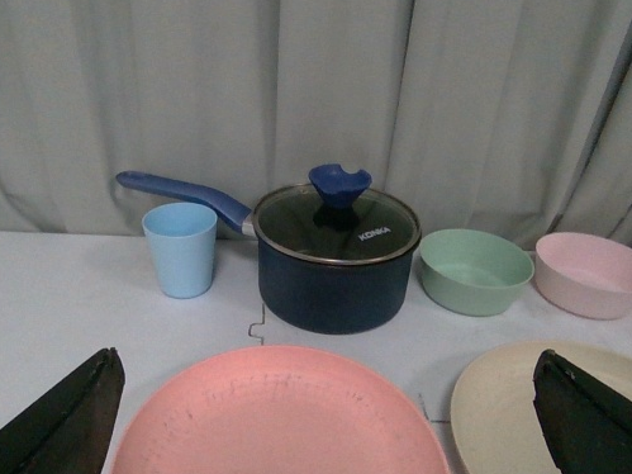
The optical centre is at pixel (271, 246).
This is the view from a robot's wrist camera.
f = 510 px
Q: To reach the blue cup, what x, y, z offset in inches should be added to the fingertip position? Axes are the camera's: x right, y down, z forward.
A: -3.6, 0.1, 16.9
